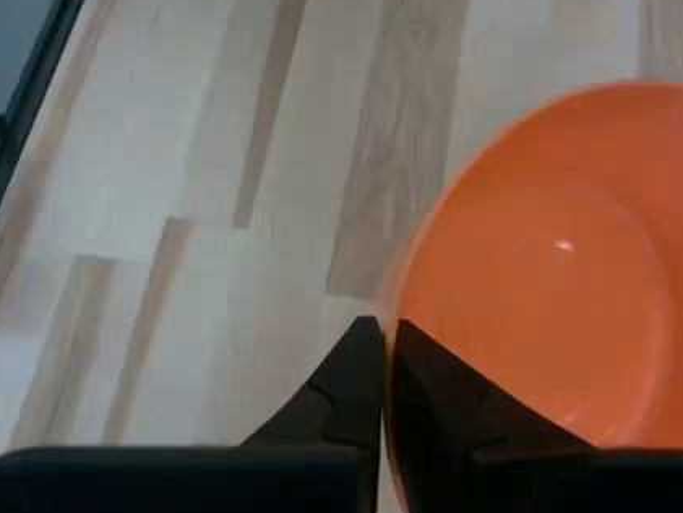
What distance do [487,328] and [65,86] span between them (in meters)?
0.279

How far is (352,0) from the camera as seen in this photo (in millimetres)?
293

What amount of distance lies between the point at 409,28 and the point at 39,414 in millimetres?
267

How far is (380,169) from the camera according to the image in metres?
0.259

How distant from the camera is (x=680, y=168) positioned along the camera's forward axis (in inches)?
5.36

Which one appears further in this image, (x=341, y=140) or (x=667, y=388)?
(x=341, y=140)

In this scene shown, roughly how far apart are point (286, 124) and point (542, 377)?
0.184 metres

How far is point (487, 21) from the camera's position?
27.8cm

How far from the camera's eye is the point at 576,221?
0.145m

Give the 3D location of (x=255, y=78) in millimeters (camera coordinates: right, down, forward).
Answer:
(-47, -97, 285)

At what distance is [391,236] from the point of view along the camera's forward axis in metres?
0.247

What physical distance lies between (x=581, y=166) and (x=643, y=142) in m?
0.015

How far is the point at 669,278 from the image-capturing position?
0.493 feet

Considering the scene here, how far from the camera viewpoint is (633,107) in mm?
126

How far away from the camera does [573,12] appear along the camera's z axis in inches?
10.78

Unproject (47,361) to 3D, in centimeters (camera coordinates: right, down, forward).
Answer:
(-14.0, 5.0, 24.9)

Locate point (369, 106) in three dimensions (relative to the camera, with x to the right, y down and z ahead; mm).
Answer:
(14, -77, 271)

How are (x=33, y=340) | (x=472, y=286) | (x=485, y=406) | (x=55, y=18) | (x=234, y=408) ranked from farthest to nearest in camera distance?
(x=55, y=18) > (x=33, y=340) > (x=234, y=408) > (x=472, y=286) > (x=485, y=406)

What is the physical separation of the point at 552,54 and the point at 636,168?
6.07 inches

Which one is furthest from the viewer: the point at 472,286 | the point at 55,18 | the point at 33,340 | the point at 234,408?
the point at 55,18

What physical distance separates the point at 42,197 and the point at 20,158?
31mm

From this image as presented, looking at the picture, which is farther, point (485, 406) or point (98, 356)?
point (98, 356)

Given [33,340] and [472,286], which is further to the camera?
[33,340]
